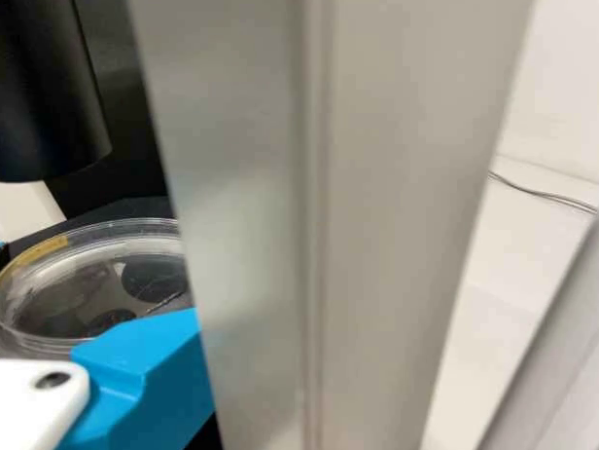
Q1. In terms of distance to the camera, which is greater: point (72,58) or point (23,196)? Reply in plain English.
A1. Between point (72,58) and point (23,196), the object deeper in the scene is point (23,196).

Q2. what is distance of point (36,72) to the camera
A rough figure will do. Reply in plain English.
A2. The camera is separated from point (36,72) by 11 centimeters.

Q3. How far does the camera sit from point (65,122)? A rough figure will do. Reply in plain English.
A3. In camera coordinates, point (65,122) has a depth of 12 centimeters.

